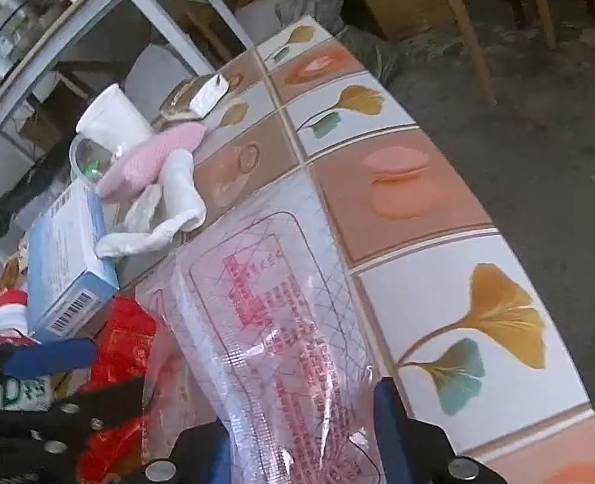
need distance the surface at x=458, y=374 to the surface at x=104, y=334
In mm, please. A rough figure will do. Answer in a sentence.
The real-world distance between the surface at x=458, y=374 and the surface at x=104, y=334 is approximately 189 mm.
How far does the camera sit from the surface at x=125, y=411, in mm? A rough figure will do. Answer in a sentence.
The camera sees the surface at x=125, y=411 at a depth of 154 mm.
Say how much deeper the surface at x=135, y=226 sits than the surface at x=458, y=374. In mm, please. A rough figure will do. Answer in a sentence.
Relative to the surface at x=458, y=374, the surface at x=135, y=226 is further back by 146 mm.
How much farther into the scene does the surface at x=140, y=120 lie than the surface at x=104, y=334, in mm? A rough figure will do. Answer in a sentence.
Along the optical axis, the surface at x=140, y=120 is offset behind the surface at x=104, y=334 by 239 mm.
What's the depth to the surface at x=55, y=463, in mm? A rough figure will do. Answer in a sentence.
Seen from the camera, the surface at x=55, y=463 lies at a depth of 102 mm.
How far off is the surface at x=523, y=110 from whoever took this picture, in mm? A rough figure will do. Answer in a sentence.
The image puts the surface at x=523, y=110 at a depth of 832 mm.
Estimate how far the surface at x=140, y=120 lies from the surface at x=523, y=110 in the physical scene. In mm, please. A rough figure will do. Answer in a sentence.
Measured point to point, the surface at x=523, y=110 and the surface at x=140, y=120 are 826 mm apart.
